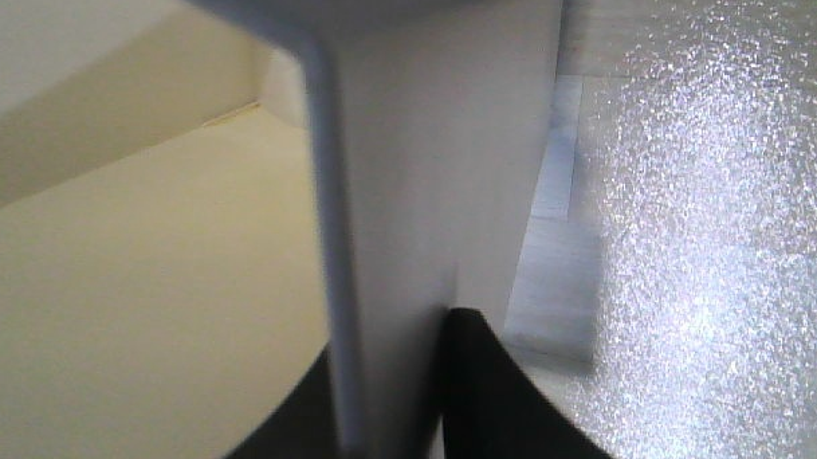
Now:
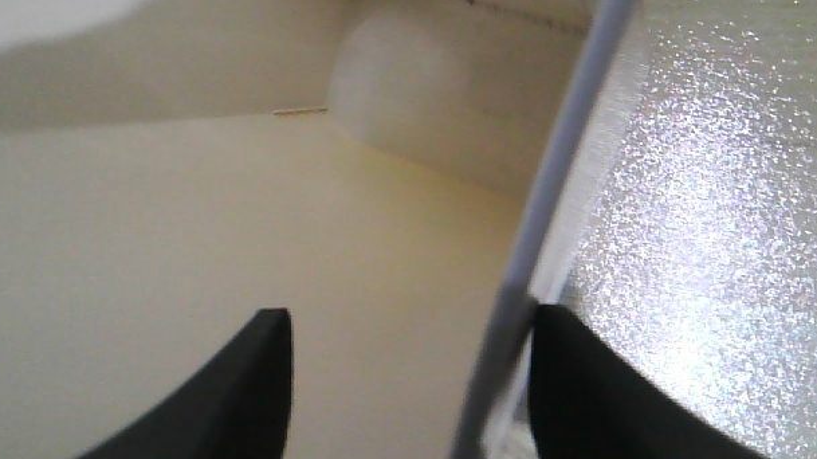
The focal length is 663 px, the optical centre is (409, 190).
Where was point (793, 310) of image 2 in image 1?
out of view
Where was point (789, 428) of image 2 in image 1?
[813, 375]
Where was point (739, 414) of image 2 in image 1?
[763, 361]
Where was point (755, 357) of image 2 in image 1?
[781, 305]
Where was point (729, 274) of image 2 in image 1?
[755, 222]
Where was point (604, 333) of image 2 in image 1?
[627, 286]
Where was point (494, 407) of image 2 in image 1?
on the gripper
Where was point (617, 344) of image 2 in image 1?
[640, 297]
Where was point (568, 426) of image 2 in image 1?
on the gripper
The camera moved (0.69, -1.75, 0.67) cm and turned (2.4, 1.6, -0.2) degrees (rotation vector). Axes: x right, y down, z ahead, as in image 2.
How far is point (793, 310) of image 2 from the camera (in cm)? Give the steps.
Match in image 1: out of view, so can't triangulate
Estimated depth ~ 51.1 cm
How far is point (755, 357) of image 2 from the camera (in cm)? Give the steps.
Match in image 1: (781, 305)
Lens distortion: small
Corrected for the turn = (781, 305) rotated by (-2.4, -1.6, 0.2) degrees = (759, 333)
Shift in y = 333 - 357 = -24 px
Pixels from centre = 333 - 190 = 143 px
Depth = (focal length * move down - pixels from centre * move ahead) / shift = (663 * (-1.75) - 143 * 0.67) / (-24) = (-1160.25 - 95.81) / (-24) = -1256.06 / (-24) = 52.3 cm
